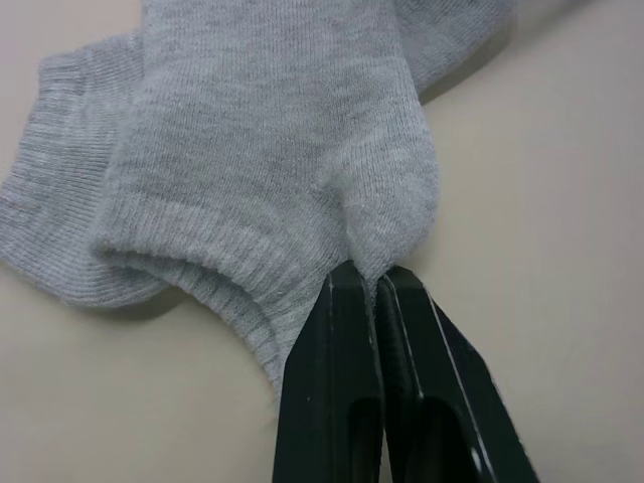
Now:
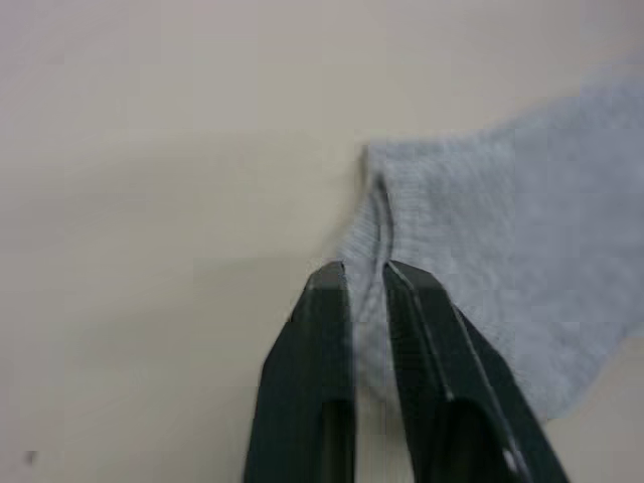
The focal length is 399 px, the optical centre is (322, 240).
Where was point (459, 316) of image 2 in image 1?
on the gripper
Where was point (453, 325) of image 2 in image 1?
on the gripper
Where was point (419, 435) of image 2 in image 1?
on the gripper
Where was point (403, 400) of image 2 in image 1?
on the gripper
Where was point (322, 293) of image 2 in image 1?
on the gripper
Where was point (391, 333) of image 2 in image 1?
on the gripper
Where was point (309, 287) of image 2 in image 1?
on the gripper
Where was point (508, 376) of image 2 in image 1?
on the gripper
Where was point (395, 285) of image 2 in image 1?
on the gripper
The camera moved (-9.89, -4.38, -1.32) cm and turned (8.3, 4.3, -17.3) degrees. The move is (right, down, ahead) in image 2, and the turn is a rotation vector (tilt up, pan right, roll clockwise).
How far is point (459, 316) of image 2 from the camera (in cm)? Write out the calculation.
Match in image 1: it moves with the camera, so can't triangulate
Estimated depth ~ 7.2 cm
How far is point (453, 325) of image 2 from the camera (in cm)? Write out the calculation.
Match in image 1: it moves with the camera, so can't triangulate
Estimated depth ~ 6.9 cm
